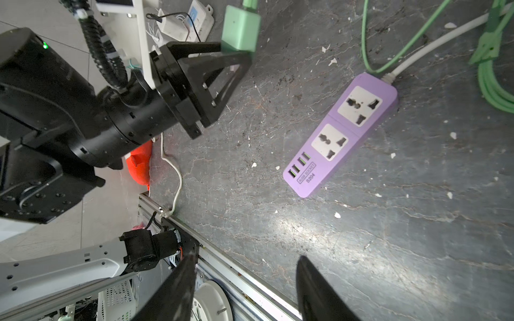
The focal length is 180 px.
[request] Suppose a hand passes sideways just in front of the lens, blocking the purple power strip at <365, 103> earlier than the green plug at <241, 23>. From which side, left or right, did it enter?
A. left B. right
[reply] B. right
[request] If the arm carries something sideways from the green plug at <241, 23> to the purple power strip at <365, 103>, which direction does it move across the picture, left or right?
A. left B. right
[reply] B. right
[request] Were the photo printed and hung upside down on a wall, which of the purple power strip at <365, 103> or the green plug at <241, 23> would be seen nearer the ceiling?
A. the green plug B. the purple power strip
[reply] B. the purple power strip
